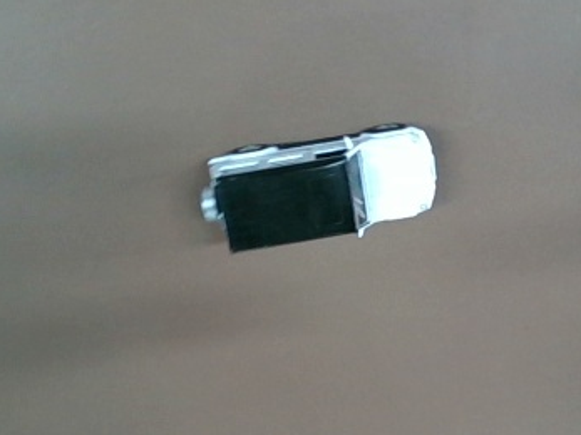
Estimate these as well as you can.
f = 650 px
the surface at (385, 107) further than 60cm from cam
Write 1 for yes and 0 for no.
0
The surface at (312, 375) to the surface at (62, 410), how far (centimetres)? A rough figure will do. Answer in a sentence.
Between the surface at (312, 375) and the surface at (62, 410), the distance is 17cm.
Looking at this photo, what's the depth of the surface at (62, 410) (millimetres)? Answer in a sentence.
The distance from the camera to the surface at (62, 410) is 434mm.
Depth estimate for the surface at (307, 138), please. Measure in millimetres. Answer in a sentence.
The surface at (307, 138) has a depth from the camera of 385mm.
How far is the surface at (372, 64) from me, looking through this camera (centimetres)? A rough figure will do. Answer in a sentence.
From where the picture was taken, the surface at (372, 64) is about 37cm away.
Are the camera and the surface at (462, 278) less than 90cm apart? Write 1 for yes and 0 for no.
1
